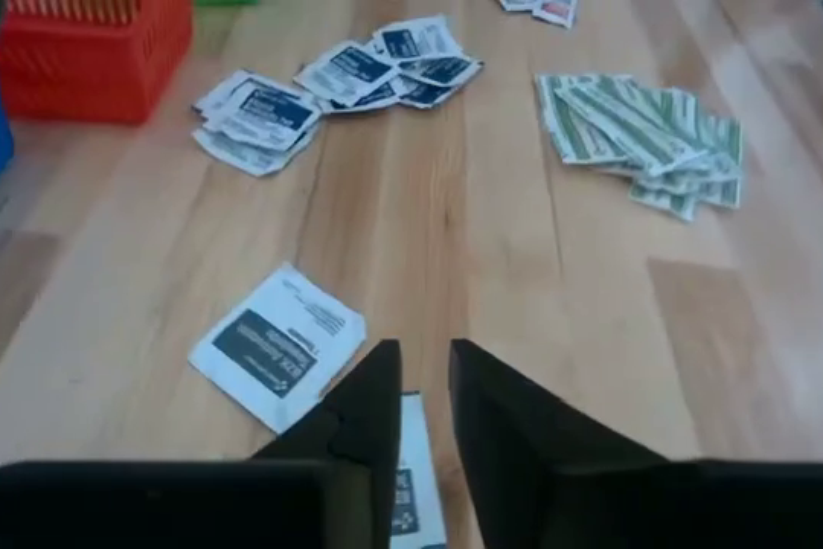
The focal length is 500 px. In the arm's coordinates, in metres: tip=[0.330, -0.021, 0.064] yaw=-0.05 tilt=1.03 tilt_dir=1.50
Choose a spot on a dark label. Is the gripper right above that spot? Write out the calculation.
Dark label: pixel (252, 342)
Spot straight below the gripper: (405, 475)
Gap right in the picture ≈ -0.059 m
Gap up in the picture ≈ 0.048 m
Picture right, in the arm's axes = (cos(yaw), sin(yaw)) = (cos(-0.05), sin(-0.05)) = (0.999, -0.050)
Picture up, in the arm's axes = (-sin(yaw), cos(yaw)) = (0.050, 0.999)
Move = gap right × picture right + gap up × picture up = -0.059 × (0.999, -0.050) + 0.048 × (0.050, 0.999) = (-0.057, 0.051) m
Target = tip + move = (0.330, -0.021) + (-0.057, 0.051) = (0.273, 0.030) m
Length of the move = √((-0.057)² + 0.051²) = 0.076 m
Lined up (within 0.02 m)? 0.076 ≥ 0.02, so no
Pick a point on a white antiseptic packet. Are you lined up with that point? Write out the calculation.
White antiseptic packet: pixel (418, 38)
Spot straight below the gripper: (405, 475)
Gap right in the picture ≈ 0.015 m
Gap up in the picture ≈ 0.274 m
Picture right, in the arm's axes = (cos(yaw), sin(yaw)) = (cos(-0.05), sin(-0.05)) = (0.999, -0.050)
Picture up, in the arm's axes = (-sin(yaw), cos(yaw)) = (0.050, 0.999)
Move = gap right × picture right + gap up × picture up = 0.015 × (0.999, -0.050) + 0.274 × (0.050, 0.999) = (0.029, 0.273) m
Target = tip + move = (0.330, -0.021) + (0.029, 0.273) = (0.359, 0.252) m
Length of the move = √(0.029² + 0.273²) = 0.275 m
Lined up (within 0.02 m)? 0.275 ≥ 0.02, so no
